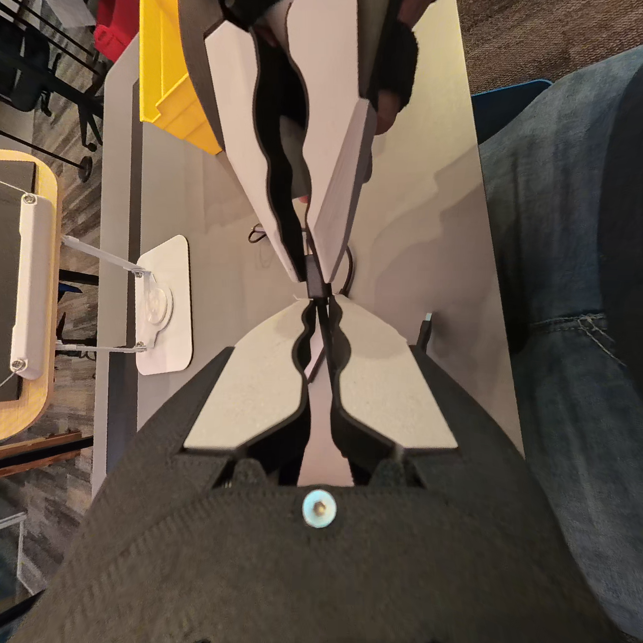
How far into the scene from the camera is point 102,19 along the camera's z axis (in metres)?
1.957

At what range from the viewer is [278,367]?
0.085 meters

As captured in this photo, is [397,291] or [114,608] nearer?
[114,608]

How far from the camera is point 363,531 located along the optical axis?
4.6 centimetres

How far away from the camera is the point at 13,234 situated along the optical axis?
1.022 ft

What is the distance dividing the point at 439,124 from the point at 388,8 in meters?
0.215

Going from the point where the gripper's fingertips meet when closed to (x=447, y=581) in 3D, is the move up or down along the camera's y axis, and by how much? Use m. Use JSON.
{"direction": "down", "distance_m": 0.050}

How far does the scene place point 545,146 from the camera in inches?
9.41

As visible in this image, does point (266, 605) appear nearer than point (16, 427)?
Yes

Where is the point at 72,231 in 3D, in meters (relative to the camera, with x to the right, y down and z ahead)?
(-2.460, -0.892, 2.666)

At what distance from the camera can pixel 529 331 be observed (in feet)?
0.819

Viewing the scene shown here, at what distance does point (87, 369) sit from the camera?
2.256 meters

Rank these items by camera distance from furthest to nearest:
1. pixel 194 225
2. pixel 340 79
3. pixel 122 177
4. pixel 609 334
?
pixel 122 177
pixel 194 225
pixel 609 334
pixel 340 79

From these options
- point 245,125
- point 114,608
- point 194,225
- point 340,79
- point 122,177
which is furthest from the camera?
point 122,177

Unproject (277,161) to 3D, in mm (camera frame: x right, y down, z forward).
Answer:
(-18, -67, 114)

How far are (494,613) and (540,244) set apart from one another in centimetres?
28.3

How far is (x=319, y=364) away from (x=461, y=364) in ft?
0.465

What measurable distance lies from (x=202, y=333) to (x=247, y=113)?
1.162 ft

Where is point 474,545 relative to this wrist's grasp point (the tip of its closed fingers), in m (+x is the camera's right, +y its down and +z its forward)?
(0.025, 0.047, -0.098)

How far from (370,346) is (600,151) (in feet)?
0.899

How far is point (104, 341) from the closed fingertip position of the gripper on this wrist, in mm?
649

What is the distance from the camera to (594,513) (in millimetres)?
199

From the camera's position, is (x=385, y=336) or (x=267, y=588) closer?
(x=267, y=588)

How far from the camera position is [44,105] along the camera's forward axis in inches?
81.28

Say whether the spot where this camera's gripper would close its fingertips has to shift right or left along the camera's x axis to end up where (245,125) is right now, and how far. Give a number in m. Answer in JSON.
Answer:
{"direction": "left", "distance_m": 0.032}

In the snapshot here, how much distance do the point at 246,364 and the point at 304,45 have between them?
0.109m

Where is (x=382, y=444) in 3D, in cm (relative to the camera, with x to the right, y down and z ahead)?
(1.5, 2.9, 6.4)
